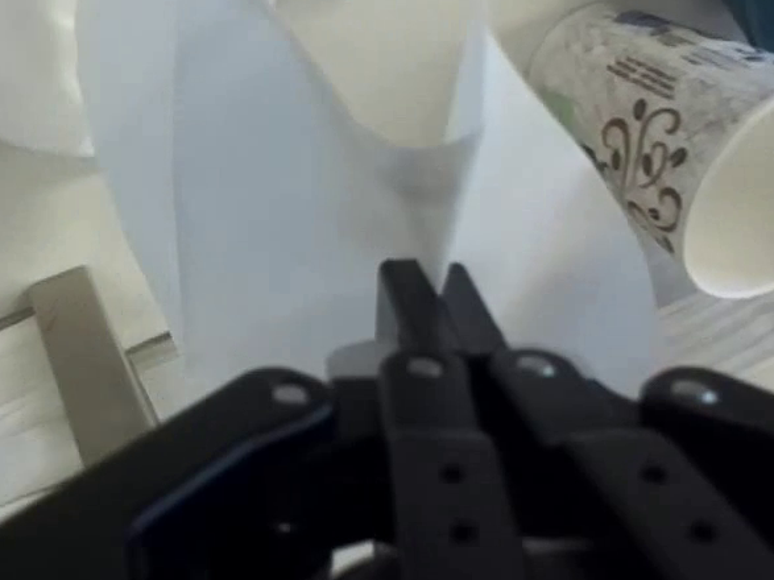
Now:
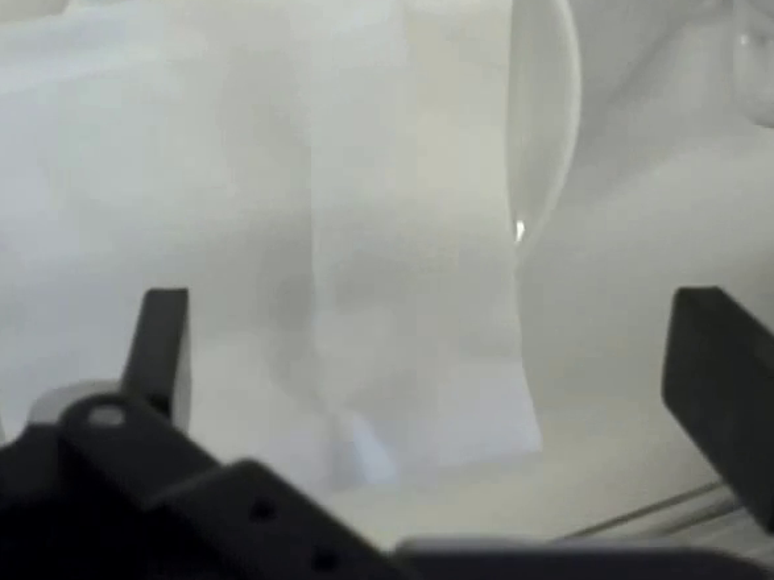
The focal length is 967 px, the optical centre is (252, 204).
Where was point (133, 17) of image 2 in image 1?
out of view
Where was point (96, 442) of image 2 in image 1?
on the gripper
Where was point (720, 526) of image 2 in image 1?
hidden
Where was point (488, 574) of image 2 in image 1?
on the gripper
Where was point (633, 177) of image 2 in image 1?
out of view
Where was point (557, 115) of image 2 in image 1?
out of view
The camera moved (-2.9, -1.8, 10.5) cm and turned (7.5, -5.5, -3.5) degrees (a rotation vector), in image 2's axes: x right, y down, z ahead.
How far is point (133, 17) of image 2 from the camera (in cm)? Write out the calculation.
In image 1: out of view, so can't triangulate
Depth by eye: about 18.5 cm
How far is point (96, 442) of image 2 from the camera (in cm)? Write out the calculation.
In image 1: it moves with the camera, so can't triangulate
Depth by eye: about 11.3 cm
